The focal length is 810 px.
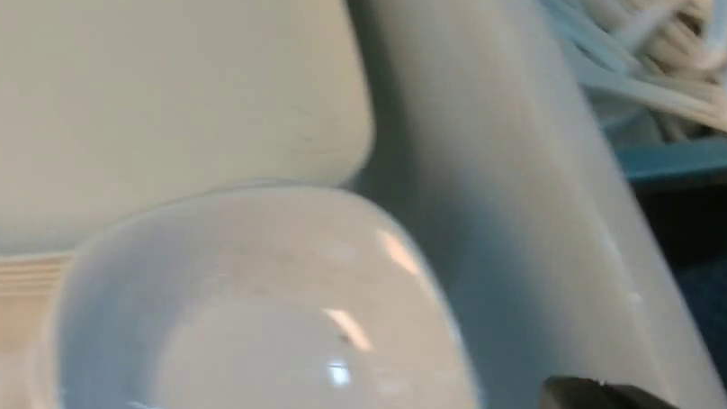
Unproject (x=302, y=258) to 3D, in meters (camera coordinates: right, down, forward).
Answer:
(-0.020, 0.018, 0.265)

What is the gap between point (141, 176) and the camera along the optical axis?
33.6 centimetres

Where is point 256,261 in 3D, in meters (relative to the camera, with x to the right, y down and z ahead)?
(-0.035, 0.019, 0.264)

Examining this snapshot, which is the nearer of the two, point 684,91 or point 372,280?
point 372,280

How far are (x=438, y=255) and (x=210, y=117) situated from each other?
123 mm

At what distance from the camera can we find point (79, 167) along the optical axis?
1.092 feet

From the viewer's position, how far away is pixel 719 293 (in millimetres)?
428

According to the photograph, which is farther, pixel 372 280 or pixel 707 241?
pixel 707 241

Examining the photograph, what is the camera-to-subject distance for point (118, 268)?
24.8cm

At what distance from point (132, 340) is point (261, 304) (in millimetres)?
43

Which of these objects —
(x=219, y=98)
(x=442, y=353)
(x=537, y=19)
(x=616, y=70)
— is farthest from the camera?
(x=616, y=70)

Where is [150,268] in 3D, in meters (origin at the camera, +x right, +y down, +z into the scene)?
(-0.067, 0.020, 0.252)

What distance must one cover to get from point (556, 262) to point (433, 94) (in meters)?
0.102

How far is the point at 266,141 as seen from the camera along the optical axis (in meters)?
0.351

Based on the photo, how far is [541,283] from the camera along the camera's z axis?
30.6 cm

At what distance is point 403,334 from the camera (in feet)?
0.849

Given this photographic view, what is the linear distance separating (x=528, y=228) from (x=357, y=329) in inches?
3.18

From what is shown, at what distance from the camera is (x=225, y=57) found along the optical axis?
365 millimetres

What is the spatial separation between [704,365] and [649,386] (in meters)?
0.018

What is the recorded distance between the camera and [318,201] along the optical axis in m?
0.264

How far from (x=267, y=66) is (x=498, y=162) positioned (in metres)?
0.116

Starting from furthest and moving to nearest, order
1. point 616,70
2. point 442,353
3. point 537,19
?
point 616,70
point 537,19
point 442,353

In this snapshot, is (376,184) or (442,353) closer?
(442,353)
